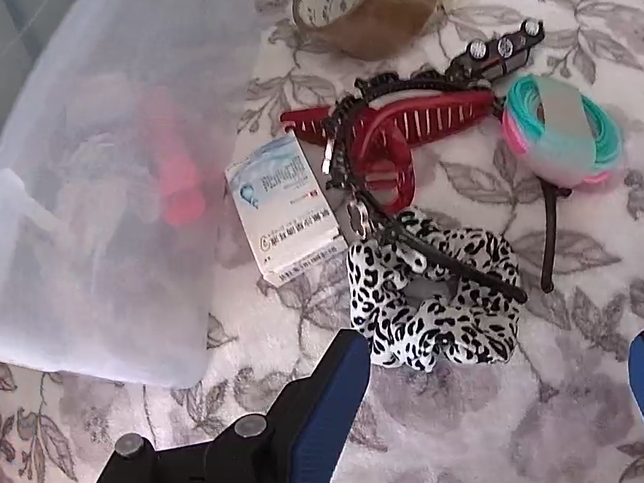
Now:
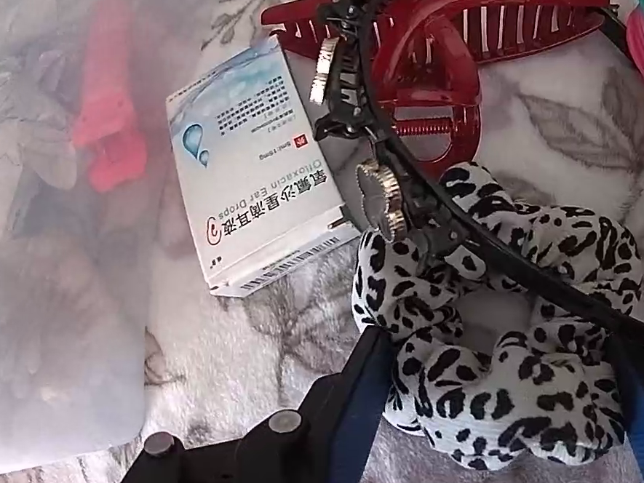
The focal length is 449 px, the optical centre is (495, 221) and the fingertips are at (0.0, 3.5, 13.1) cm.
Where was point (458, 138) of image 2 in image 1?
[401, 191]
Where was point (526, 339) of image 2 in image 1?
[452, 302]
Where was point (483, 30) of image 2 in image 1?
[417, 123]
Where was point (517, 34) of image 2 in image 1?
[438, 124]
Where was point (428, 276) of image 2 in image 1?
[395, 269]
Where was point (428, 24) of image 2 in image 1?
[382, 124]
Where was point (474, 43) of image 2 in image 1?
[412, 132]
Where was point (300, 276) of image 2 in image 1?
[312, 272]
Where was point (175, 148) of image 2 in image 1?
[235, 198]
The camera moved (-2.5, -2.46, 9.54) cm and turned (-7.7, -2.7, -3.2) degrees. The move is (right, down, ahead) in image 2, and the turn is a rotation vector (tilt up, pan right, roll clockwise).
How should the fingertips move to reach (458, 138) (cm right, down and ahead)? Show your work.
In image 1: (401, 191)
Lens distortion: too large to triangulate
Depth ≈ 13.0 cm
Right of the camera = (x - centre x) · depth / focal length = (458 - 495) · 13.0 / 449 = -1.1 cm
Down from the camera = (y - centre y) · depth / focal length = (138 - 221) · 13.0 / 449 = -2.4 cm
Offset = (right, down, depth) - fingertips = (-1.1, -2.4, 13.0) - (0.0, 3.5, 13.1) = (-1.1, -5.9, -0.1) cm
Would the fingertips close on that exact spot? no
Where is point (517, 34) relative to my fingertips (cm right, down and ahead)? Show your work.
In image 1: (438, 124)
Lens distortion: too large to triangulate
Depth ≈ 14.3 cm
Right of the camera ≈ 0.7 cm
Down from the camera ≈ -6.3 cm
Offset = (right, down, depth) - fingertips = (0.7, -6.3, 14.3) - (0.0, 3.5, 13.1) = (0.7, -9.8, 1.2) cm
Would the fingertips close on that exact spot? no
